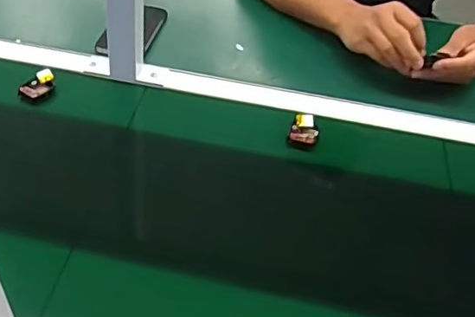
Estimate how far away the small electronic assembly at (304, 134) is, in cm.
65.6
